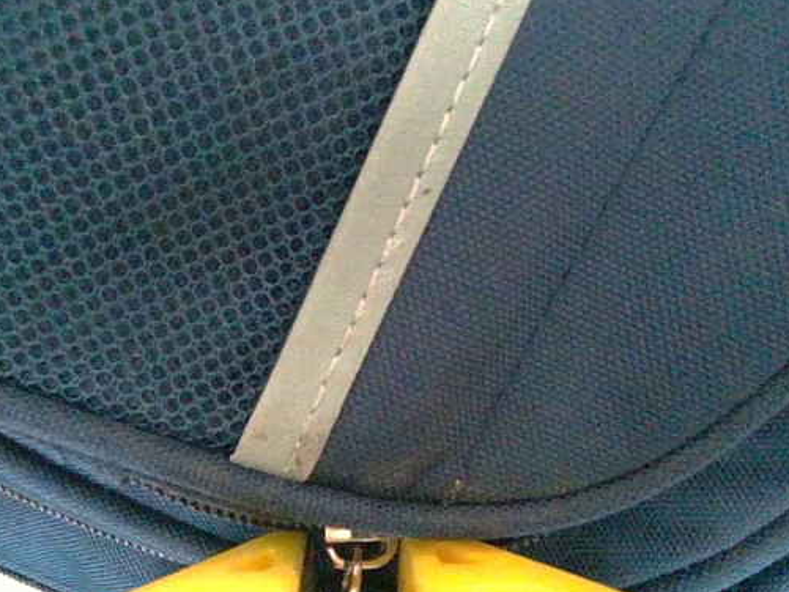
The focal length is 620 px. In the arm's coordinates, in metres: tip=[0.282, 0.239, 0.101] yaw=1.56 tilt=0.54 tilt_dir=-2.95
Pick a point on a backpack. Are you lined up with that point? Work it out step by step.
Backpack: pixel (237, 243)
Where the gripper would land: (355, 556)
Error right in the picture ≈ -0.011 m
Error up in the picture ≈ 0.043 m
Picture right, in the arm's axes = (cos(yaw), sin(yaw)) = (cos(1.56), sin(1.56)) = (0.011, 1.000)
Picture up, in the arm's axes = (-sin(yaw), cos(yaw)) = (-1.000, 0.011)
Move = error right * picture right + error up * picture up = -0.011 * (0.011, 1.000) + 0.043 * (-1.000, 0.011) = (-0.043, -0.011) m
Target = tip + move = (0.282, 0.239) + (-0.043, -0.011) = (0.239, 0.228) m
Distance to move = sqrt((-0.043)^2 + (-0.011)^2) = 0.044 m
Lined up (within 0.02 m)? 0.044 >= 0.02, so no
